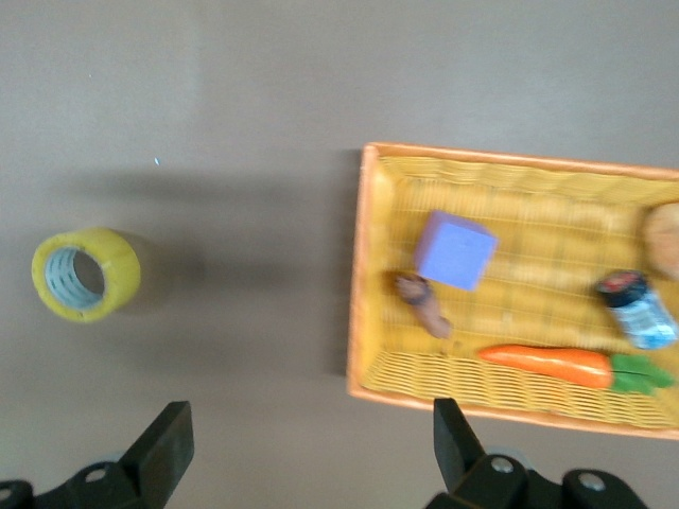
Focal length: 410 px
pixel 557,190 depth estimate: 43.6 cm
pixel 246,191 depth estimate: 48.9 cm
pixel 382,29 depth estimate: 43.7 cm
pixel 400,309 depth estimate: 49.0 cm
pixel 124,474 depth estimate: 10.4 cm
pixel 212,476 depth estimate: 57.9 cm
